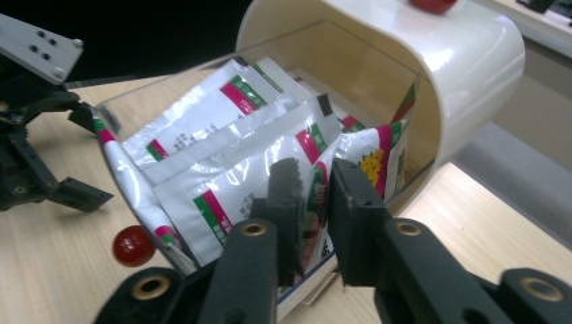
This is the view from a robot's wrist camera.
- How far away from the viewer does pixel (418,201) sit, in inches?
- 14.2 inches
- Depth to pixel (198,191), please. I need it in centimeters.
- 10.4 centimeters
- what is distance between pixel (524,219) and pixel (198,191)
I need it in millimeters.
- 457 millimeters
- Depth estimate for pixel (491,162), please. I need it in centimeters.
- 162.5 centimeters
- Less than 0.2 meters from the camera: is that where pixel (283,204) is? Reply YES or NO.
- YES
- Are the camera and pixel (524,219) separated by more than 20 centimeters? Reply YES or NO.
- YES
